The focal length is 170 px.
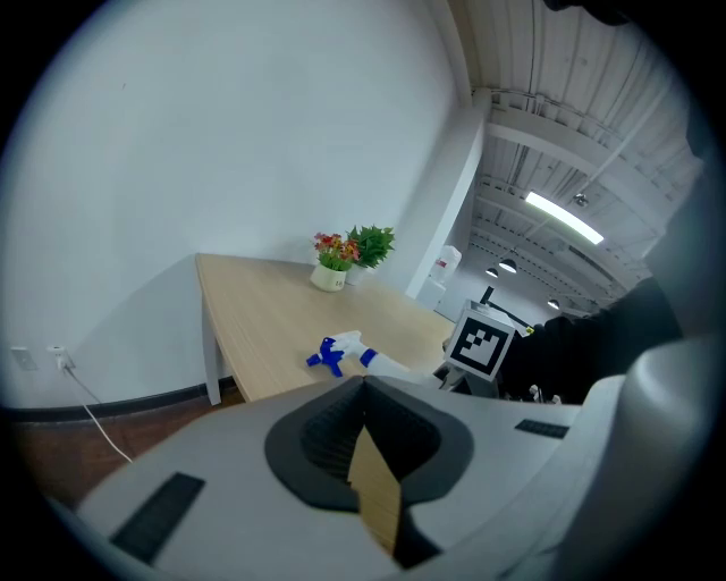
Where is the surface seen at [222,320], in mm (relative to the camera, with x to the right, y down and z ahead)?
(-367, 78, 364)

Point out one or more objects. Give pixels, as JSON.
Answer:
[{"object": "bottle", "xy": [342, 352]}]

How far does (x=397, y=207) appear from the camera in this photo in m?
1.62

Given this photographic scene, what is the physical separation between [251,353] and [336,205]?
1001 mm

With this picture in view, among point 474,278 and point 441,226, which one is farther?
point 474,278

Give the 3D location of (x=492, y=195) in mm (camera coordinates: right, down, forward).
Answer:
(3801, -2834, 4025)

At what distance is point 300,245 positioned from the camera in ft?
3.24

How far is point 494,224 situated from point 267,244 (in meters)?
8.15

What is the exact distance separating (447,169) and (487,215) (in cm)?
551.0

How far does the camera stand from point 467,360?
196mm

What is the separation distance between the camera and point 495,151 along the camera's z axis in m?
2.48

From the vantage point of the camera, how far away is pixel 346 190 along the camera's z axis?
1036 millimetres

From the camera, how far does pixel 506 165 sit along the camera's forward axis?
104.35 inches

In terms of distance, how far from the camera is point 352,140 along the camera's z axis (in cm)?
84.2

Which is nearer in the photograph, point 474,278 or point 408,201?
point 408,201

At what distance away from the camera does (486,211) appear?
5.29 m

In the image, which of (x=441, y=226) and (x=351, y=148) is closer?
(x=351, y=148)

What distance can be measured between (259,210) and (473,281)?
332.45 inches
